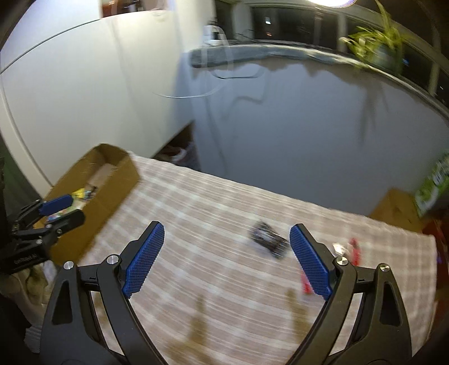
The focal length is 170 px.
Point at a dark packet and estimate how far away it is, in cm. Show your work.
Position in the image: (269, 239)
Edge pixels: (264, 247), (276, 231)
Size in pixels = sqrt((276 - 264)**2 + (247 - 231)**2) = 20 px
Physical size ~ 2.5 cm
Depth = focal length * physical size / size in pixels = 170 * 2.5 / 20 = 21.2 cm
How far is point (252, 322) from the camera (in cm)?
14.1
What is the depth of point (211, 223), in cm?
24.2
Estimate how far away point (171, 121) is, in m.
0.637
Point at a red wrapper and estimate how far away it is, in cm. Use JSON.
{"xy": [354, 250], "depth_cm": 16.6}
